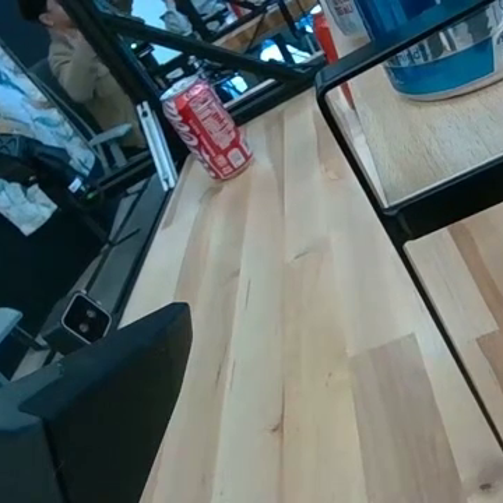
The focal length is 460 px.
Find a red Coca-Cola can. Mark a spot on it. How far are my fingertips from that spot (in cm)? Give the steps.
Where the fingertips would meet: at (364, 330), depth: about 10.9 cm
Red Coca-Cola can: at (199, 116), depth: about 55.8 cm
Forward = object depth - fingertip depth = 55.8 - 10.9 = 44.9 cm
Right of the fingertips: about -16.1 cm
Down from the fingertips: about -18.7 cm
Total distance = sqrt(forward^2 + right^2 + down^2) = sqrt(44.9^2 + (-16.1)^2 + (-18.7)^2) = 51.2 cm
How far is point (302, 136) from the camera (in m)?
0.591
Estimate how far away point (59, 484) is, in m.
0.061
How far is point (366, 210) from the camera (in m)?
0.397
